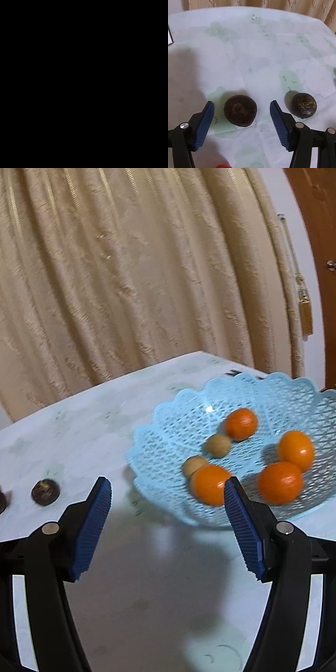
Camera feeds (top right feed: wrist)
[INFO] depth at the dark brown fruit at column 240, row 110: 13.3 cm
[INFO] the table at column 252, row 54 camera range: 21.2 cm
[INFO] more distant of point column 307, row 41 / point column 327, row 80: point column 307, row 41
